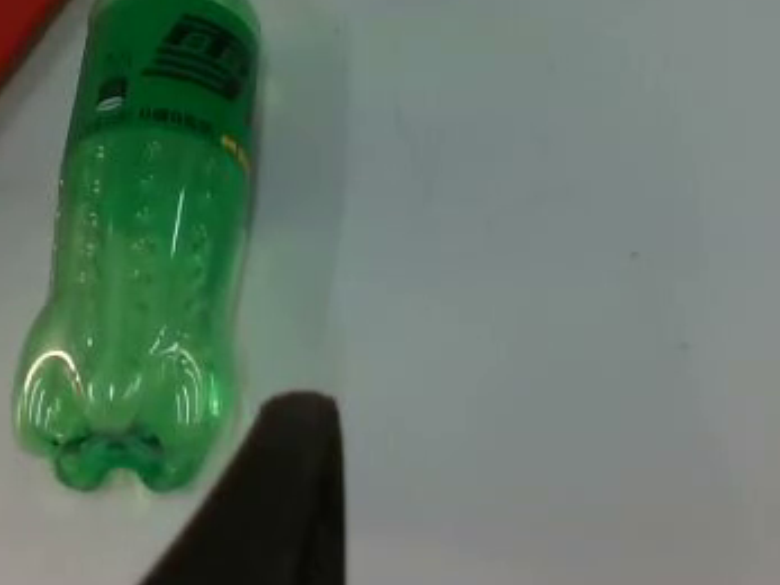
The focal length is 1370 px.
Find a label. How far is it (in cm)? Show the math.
Location: (167, 55)
Edge pixels: (85, 64), (251, 87)
Size in pixels = √((251 − 85)² + (87 − 64)²) = 168 px
Physical size ≈ 5.6 cm
Distance = focal length × physical size / size in pixels = 1370 × 5.6 / 168 = 45.7 cm
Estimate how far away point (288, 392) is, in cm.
43.4
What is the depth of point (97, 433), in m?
0.396
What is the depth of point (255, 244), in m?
0.471
